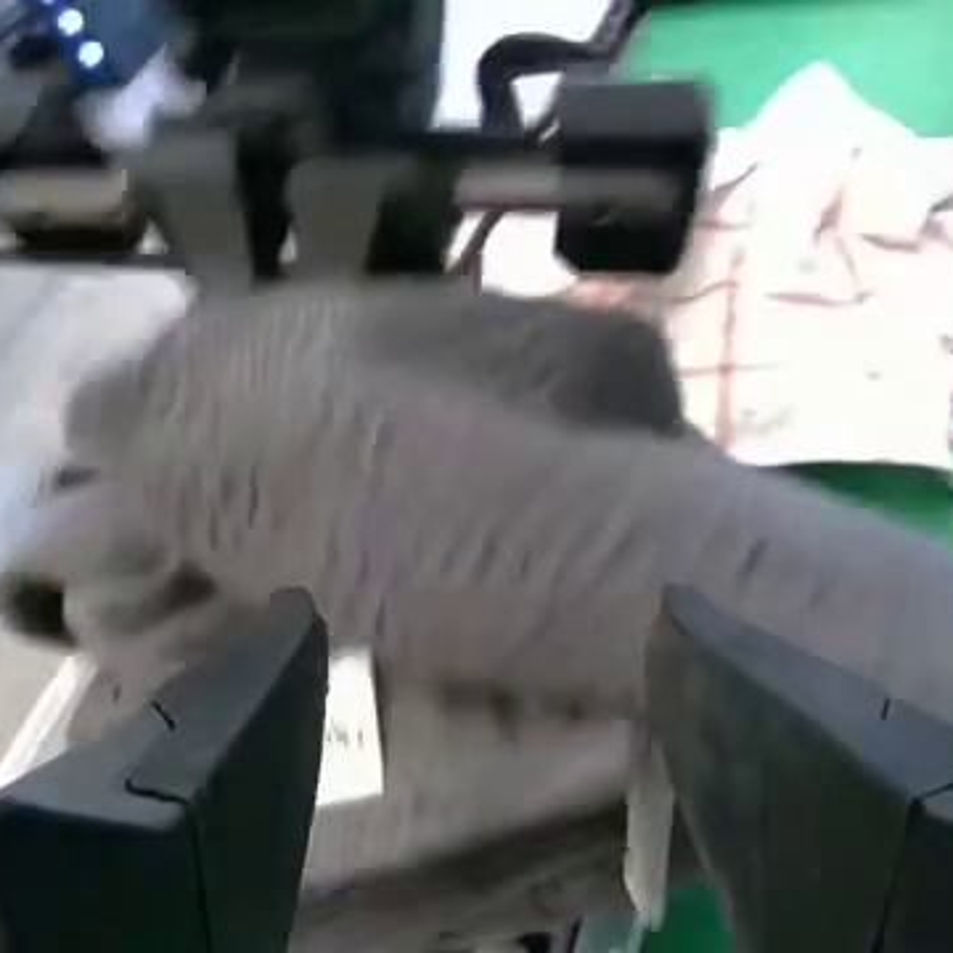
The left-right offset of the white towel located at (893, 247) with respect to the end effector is 23.0 cm right.
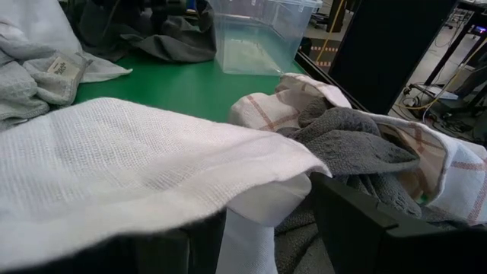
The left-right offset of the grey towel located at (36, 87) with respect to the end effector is 27.5 cm left.
